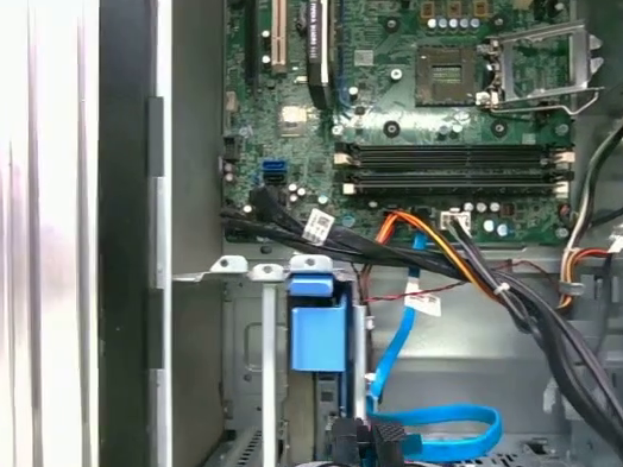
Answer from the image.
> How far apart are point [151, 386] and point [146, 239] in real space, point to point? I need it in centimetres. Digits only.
5.8
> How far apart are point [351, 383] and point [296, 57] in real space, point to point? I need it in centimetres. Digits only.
23.9
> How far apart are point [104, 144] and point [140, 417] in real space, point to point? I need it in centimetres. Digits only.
10.6
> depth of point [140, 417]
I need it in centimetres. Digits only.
18.0
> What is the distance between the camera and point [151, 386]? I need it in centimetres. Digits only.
18.5
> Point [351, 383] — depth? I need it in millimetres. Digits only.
200
